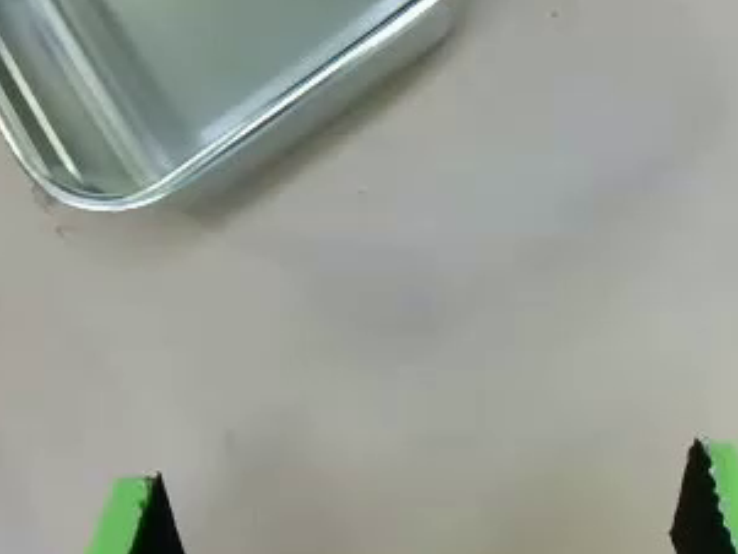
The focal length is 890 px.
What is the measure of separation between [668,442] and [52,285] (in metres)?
0.183

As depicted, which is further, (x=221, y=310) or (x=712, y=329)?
(x=221, y=310)

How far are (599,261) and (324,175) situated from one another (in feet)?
0.258

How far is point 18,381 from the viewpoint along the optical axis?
0.258 meters

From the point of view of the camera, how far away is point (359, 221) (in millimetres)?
243

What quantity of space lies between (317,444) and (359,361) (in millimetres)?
26

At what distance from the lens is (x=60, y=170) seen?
0.676ft

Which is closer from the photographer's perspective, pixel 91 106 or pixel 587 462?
pixel 587 462

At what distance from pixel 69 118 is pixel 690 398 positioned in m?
0.192

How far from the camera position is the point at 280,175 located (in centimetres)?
24.7

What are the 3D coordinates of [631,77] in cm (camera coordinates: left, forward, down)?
(-7.2, 23.2, -5.4)

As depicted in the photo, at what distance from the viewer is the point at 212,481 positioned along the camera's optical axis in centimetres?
24.6

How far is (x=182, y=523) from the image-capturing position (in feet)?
0.811

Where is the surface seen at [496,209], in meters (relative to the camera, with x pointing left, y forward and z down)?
(-0.034, 0.237, -0.018)

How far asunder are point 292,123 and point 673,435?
0.128 meters

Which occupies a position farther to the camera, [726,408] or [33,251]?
[33,251]

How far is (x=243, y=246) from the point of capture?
0.813ft

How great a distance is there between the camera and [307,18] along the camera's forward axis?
24.6 centimetres

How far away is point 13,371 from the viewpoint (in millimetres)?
258

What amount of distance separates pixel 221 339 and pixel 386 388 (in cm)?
4.8

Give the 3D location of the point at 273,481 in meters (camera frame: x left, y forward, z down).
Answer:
(0.027, 0.244, 0.057)
